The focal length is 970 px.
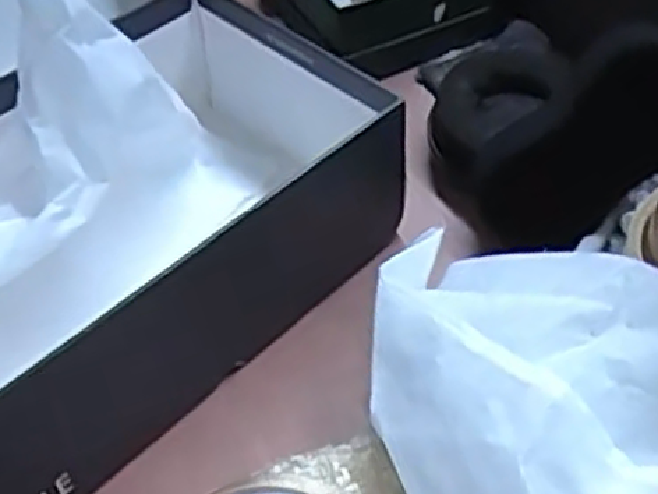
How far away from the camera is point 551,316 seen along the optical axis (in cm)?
36.6

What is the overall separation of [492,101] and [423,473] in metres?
0.263

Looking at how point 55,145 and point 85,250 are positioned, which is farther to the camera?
point 85,250

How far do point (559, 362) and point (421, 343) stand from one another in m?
0.052

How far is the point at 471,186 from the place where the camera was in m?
0.489

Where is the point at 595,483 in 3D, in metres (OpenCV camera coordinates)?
(0.090, 0.080, 0.321)

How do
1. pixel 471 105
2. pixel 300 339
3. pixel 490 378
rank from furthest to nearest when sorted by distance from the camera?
pixel 471 105 > pixel 300 339 > pixel 490 378

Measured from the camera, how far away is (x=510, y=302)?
1.242ft

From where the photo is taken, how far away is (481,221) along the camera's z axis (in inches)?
19.93

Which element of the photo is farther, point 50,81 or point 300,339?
point 300,339

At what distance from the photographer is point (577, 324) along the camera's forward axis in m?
0.361

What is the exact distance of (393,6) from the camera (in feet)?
1.882

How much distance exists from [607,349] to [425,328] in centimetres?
6.9

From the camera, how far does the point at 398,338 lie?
1.239 ft

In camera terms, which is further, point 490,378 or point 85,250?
point 85,250

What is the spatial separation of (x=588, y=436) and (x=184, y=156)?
0.289 meters

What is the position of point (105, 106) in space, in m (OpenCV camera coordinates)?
(-0.096, -0.060, 0.428)

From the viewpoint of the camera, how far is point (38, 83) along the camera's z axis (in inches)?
17.10

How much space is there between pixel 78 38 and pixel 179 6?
123 mm

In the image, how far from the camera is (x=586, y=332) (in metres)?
0.360

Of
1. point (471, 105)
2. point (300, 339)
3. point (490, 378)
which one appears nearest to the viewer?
point (490, 378)

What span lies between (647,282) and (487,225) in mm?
151

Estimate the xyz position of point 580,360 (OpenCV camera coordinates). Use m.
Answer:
(0.093, 0.042, 0.352)
